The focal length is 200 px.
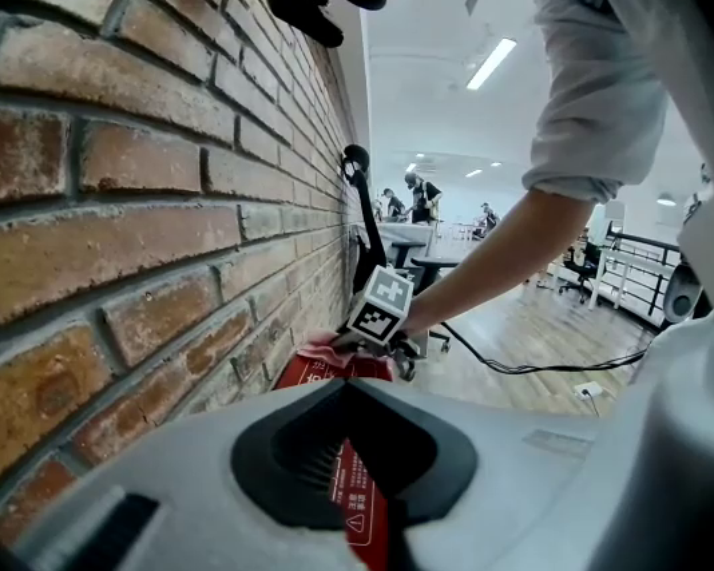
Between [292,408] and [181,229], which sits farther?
[181,229]

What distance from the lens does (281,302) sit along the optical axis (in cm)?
36.0

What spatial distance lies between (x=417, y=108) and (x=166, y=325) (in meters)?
4.114

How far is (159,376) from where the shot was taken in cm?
11.3

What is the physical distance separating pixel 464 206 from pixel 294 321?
17.889ft

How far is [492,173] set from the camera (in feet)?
12.602

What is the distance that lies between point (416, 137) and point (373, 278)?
13.441 feet

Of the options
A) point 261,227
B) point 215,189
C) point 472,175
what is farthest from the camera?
point 472,175

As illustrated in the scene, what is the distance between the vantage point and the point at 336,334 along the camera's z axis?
397mm

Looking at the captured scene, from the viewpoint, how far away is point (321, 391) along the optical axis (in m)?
0.093

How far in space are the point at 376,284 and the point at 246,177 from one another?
0.229 meters

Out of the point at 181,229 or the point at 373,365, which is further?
the point at 373,365

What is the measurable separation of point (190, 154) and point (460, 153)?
15.026ft

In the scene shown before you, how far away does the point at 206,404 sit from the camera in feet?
0.538

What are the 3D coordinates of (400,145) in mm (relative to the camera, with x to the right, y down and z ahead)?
(863, -2647, 3347)

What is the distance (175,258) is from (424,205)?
3.163 meters

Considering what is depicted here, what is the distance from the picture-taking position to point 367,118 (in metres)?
1.068

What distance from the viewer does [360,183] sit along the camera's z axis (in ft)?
2.776

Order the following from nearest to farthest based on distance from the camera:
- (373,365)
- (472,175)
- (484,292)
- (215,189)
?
(215,189)
(484,292)
(373,365)
(472,175)

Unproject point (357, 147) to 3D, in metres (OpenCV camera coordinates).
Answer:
(0.014, -0.697, 0.904)

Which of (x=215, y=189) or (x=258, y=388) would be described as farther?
(x=258, y=388)

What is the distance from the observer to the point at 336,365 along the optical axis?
1.192 ft

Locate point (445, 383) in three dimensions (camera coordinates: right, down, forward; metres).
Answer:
(0.539, 0.583, 1.108)
